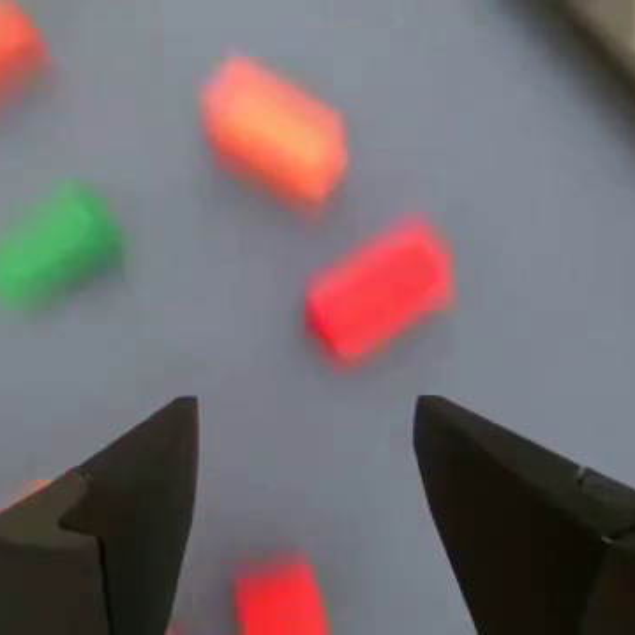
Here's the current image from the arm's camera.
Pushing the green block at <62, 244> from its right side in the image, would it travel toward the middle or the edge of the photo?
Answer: the edge
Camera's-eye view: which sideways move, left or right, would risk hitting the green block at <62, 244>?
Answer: left
